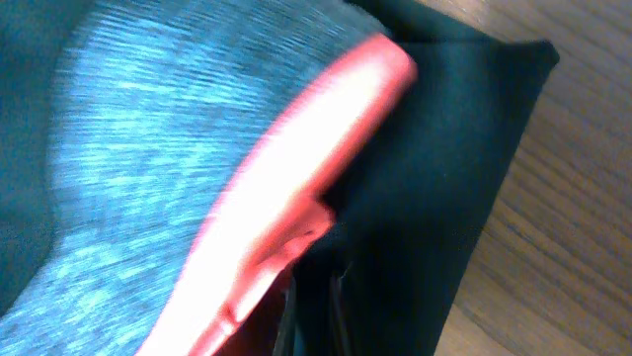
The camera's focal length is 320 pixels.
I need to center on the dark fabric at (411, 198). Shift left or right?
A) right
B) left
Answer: A)
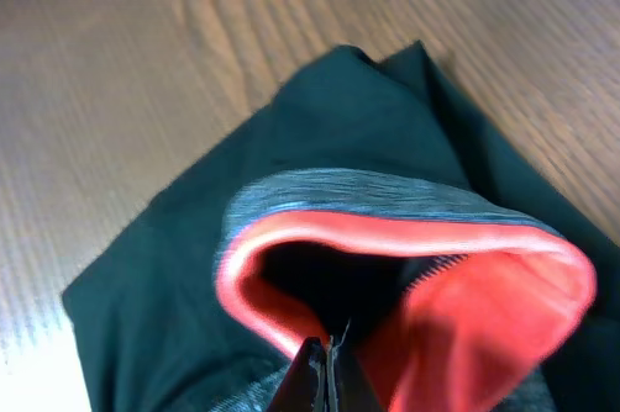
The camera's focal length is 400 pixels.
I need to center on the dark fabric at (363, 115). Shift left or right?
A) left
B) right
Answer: B)
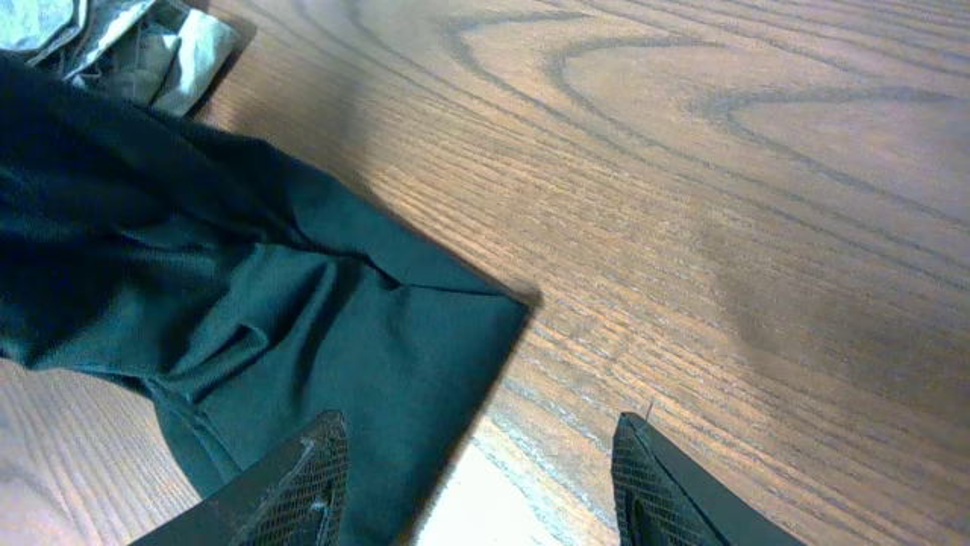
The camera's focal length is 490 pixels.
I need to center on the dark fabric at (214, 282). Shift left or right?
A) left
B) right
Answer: A)
